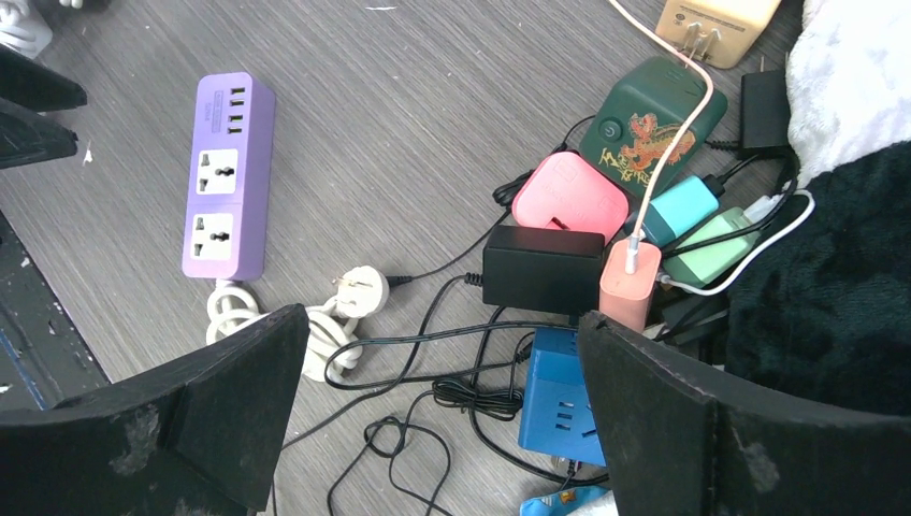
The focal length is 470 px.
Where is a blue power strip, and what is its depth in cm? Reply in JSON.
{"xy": [558, 432], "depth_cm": 25.2}
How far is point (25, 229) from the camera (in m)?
0.42
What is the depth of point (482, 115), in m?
0.34
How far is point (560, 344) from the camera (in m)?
0.26
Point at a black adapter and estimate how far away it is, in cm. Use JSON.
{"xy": [541, 262], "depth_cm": 27.4}
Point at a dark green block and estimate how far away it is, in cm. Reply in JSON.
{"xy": [653, 99], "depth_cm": 24.7}
